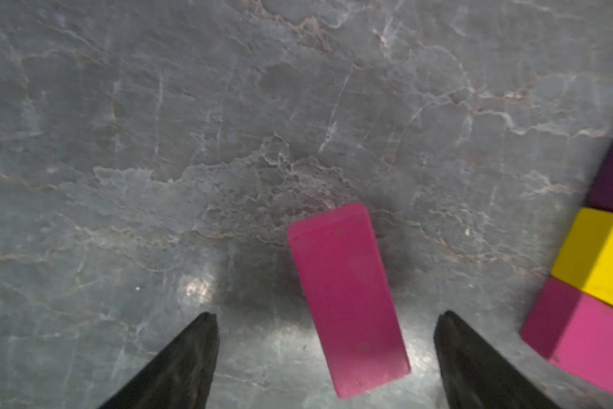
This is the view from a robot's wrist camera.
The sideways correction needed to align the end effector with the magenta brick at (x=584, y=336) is 10 cm to the right.
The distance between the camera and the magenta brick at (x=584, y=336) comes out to 10 cm.
